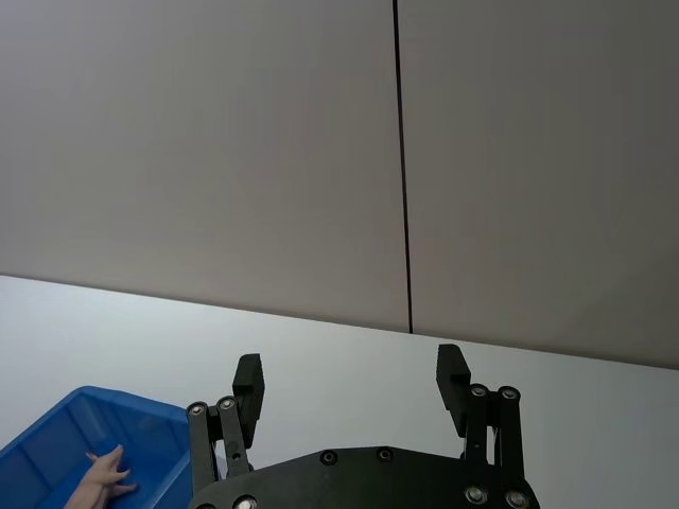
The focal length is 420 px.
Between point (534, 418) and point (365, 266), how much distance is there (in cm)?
25.2

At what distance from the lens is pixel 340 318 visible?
1.959 ft

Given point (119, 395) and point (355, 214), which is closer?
point (119, 395)

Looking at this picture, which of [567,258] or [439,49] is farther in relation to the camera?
[567,258]

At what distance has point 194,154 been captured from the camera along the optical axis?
1.819 feet

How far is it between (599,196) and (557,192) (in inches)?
1.44

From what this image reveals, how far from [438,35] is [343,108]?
0.392ft

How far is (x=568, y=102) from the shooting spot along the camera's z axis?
367 mm

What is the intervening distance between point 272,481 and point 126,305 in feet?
2.234

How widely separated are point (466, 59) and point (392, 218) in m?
0.184

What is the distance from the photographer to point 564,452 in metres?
0.378

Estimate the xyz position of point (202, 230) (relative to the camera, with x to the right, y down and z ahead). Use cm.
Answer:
(-19.9, -3.6, 61.7)

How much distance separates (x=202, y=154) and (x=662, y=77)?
0.490 metres

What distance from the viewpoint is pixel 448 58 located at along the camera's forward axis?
0.390 meters

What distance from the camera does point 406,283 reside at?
52.8 cm

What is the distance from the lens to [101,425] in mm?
438

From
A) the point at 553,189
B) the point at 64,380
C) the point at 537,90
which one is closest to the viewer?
the point at 537,90

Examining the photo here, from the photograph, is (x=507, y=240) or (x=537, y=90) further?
(x=507, y=240)

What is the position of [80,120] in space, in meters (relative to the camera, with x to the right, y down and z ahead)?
(-0.371, -0.195, 0.598)

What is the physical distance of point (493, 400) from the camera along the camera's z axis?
0.146 meters

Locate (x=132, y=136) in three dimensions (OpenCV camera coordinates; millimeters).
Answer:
(-285, -166, 578)

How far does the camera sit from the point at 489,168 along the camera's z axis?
42.1cm

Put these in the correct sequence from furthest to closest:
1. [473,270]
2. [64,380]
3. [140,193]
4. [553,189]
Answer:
[140,193]
[64,380]
[473,270]
[553,189]
